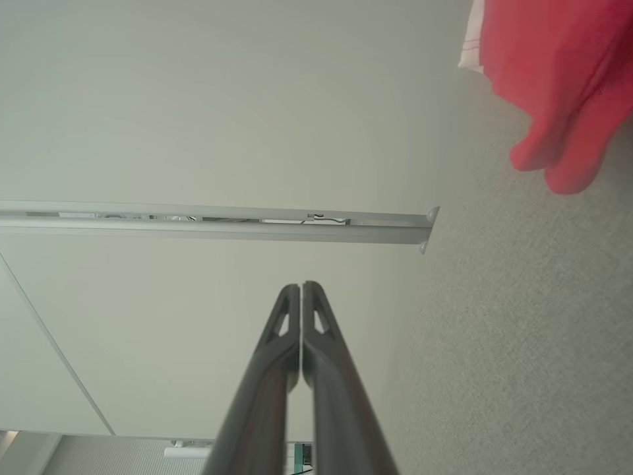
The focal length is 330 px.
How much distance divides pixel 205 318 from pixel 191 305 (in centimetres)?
5.4

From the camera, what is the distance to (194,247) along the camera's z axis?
0.741m

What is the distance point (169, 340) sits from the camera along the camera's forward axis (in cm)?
89.4

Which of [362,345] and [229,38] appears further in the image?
[362,345]

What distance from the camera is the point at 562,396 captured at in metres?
0.165

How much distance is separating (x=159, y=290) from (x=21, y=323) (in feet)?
1.547

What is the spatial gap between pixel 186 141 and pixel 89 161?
21.5 centimetres

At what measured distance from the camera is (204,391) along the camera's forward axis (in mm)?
1013

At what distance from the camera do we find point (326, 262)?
0.761 metres

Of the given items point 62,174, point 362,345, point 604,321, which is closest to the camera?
point 604,321

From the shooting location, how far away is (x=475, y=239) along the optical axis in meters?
0.273

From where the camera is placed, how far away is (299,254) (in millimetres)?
750

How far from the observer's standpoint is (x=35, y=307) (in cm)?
83.4

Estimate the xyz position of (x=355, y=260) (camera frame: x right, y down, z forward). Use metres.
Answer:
(0.089, 0.055, 0.760)

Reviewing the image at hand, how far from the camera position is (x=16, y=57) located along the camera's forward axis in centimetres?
54.6

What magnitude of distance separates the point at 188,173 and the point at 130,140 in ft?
0.397

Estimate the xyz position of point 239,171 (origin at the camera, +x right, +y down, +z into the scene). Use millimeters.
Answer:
(-157, -132, 661)

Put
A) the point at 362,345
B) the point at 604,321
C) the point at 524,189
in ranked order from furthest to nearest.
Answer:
the point at 362,345 → the point at 524,189 → the point at 604,321

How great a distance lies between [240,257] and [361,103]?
1.361ft

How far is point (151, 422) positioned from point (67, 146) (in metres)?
0.984

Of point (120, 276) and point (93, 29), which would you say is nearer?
point (93, 29)

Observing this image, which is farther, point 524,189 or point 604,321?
point 524,189

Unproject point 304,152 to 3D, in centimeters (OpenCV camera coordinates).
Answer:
(-2.4, -16.3, 64.1)
